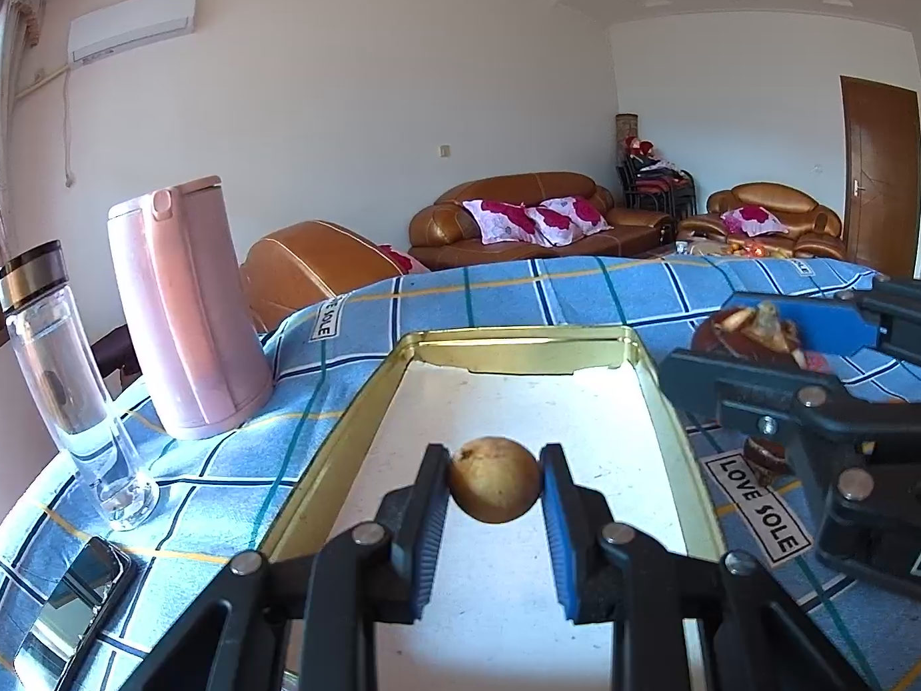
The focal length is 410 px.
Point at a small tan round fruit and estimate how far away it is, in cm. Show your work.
Pixel: (496, 479)
Edges: (450, 480), (541, 480)
Size in pixels = 541 - 450 = 91 px
Real size ≈ 2.4 cm
Distance = focal length · real size / size in pixels = 410 · 2.4 / 91 = 10.8 cm
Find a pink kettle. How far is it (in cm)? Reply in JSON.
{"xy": [206, 371], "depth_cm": 26.9}
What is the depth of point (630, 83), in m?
3.646
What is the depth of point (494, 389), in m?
0.331
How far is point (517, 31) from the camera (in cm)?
272.2
